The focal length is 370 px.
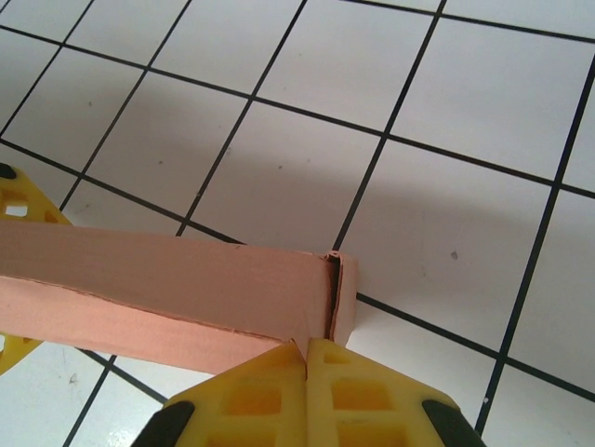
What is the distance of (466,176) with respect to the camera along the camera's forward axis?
21.4cm

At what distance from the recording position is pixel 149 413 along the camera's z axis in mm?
209

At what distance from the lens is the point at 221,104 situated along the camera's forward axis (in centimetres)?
26.7

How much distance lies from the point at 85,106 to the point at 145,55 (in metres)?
0.064

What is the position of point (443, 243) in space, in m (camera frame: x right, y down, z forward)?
(0.082, 0.009, 0.205)

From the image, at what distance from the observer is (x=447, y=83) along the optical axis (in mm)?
235

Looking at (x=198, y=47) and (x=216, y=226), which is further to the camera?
(x=198, y=47)

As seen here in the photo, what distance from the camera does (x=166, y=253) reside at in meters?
0.105

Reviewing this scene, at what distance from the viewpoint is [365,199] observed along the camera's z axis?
0.731ft

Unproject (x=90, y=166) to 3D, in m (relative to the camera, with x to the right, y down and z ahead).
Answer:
(-0.156, -0.046, 0.275)

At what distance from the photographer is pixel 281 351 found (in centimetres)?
8.3

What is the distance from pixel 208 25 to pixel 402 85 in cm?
16.6

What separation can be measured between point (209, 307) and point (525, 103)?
8.98 inches

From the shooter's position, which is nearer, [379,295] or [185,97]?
[379,295]

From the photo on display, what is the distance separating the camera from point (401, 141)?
230 millimetres

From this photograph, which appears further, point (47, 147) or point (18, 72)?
point (18, 72)

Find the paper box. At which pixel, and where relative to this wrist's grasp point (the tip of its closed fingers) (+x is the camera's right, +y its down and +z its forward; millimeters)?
[158, 289], offset (-37, -19, -1)

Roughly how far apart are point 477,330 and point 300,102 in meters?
0.178
